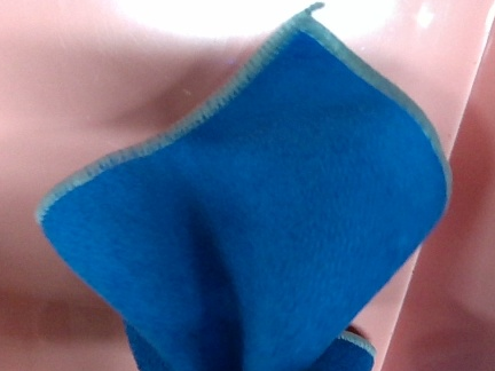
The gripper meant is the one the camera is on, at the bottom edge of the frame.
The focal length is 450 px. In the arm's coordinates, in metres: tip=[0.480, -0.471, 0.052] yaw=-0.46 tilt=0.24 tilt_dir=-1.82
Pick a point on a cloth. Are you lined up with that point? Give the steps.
Cloth: at (253, 215)
Spot straight below the gripper: (248, 279)
Offset right in the picture ~ 0.003 m
Offset up in the picture ~ 0.059 m
Picture right, in the arm's axes = (cos(yaw), sin(yaw)) = (cos(-0.46), sin(-0.46)) = (0.896, -0.444)
Picture up, in the arm's axes = (-sin(yaw), cos(yaw)) = (0.444, 0.896)
Move = offset right * picture right + offset up * picture up = 0.003 * (0.896, -0.444) + 0.059 * (0.444, 0.896) = (0.029, 0.052) m
Target = tip + move = (0.480, -0.471) + (0.029, 0.052) = (0.509, -0.419) m
Distance to move = sqrt(0.029**2 + 0.052**2) = 0.060 m
Lined up (within 0.02 m)? 0.060 >= 0.02, so no
